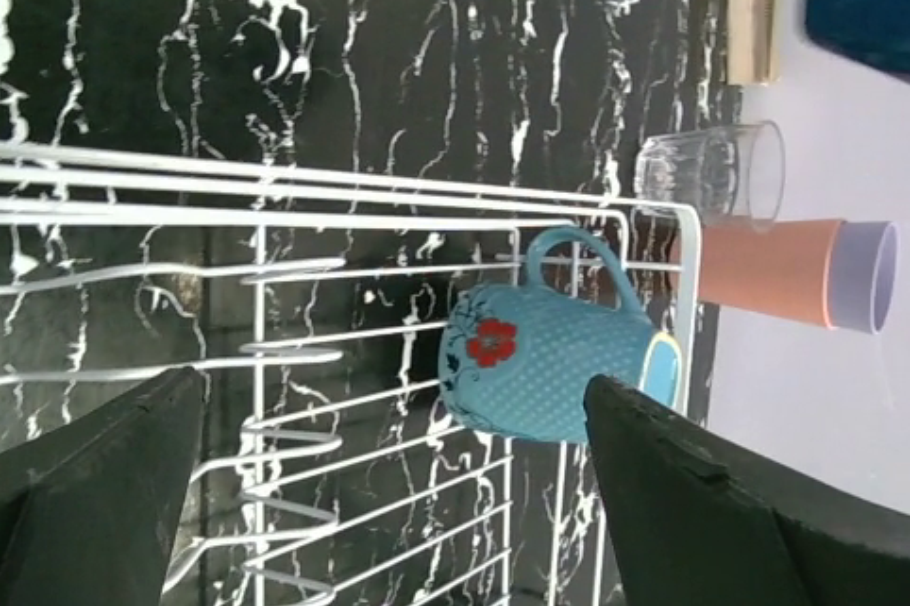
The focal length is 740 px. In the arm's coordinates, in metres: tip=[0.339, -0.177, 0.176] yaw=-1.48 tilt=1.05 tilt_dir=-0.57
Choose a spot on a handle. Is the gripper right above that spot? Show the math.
Handle: pixel (559, 235)
Where the gripper would land: (54, 303)
Error right in the picture ≈ 0.258 m
Error up in the picture ≈ 0.022 m
Picture right, in the arm's axes = (cos(yaw), sin(yaw)) = (cos(-1.48), sin(-1.48)) = (0.091, -0.996)
Picture up, in the arm's axes = (-sin(yaw), cos(yaw)) = (0.996, 0.091)
Move = error right · picture right + error up · picture up = 0.258 · (0.091, -0.996) + 0.022 · (0.996, 0.091) = (0.045, -0.255) m
New position = tip + move = (0.339, -0.177) + (0.045, -0.255) = (0.384, -0.432) m
Length of the move = √(0.045² + (-0.255)²) = 0.259 m
Lined up (within 0.02 m)? 0.259 ≥ 0.02, so no
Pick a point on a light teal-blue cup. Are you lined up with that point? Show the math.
Light teal-blue cup: pixel (525, 346)
Where the gripper would land: (54, 303)
Error right in the picture ≈ 0.195 m
Error up in the picture ≈ -0.031 m
Picture right, in the arm's axes = (cos(yaw), sin(yaw)) = (cos(-1.48), sin(-1.48)) = (0.091, -0.996)
Picture up, in the arm's axes = (-sin(yaw), cos(yaw)) = (0.996, 0.091)
Move = error right · picture right + error up · picture up = 0.195 · (0.091, -0.996) + (-0.031) · (0.996, 0.091) = (-0.013, -0.197) m
New position = tip + move = (0.339, -0.177) + (-0.013, -0.197) = (0.326, -0.374) m
Length of the move = √((-0.013)² + (-0.197)²) = 0.197 m
Lined up (within 0.02 m)? 0.197 ≥ 0.02, so no
